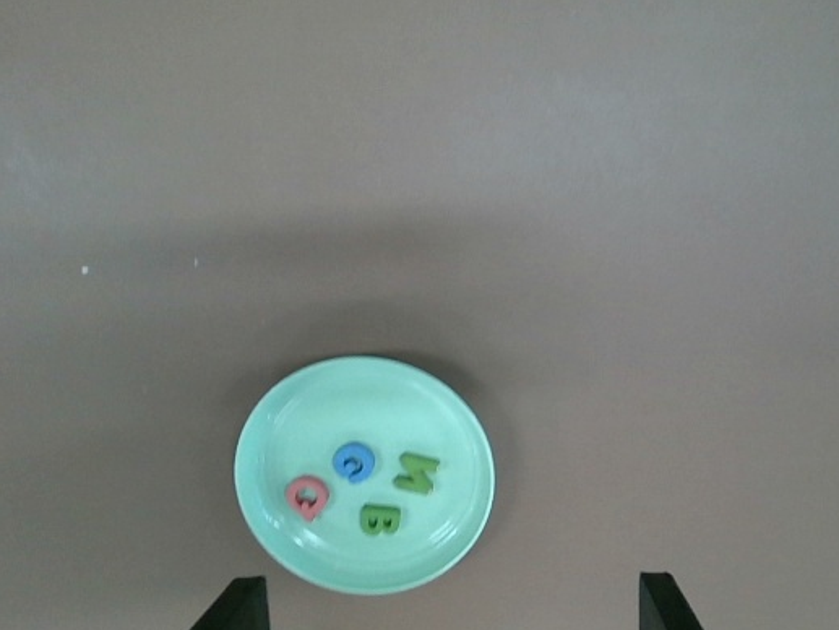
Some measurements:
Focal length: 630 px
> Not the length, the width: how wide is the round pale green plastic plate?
19.6cm wide.
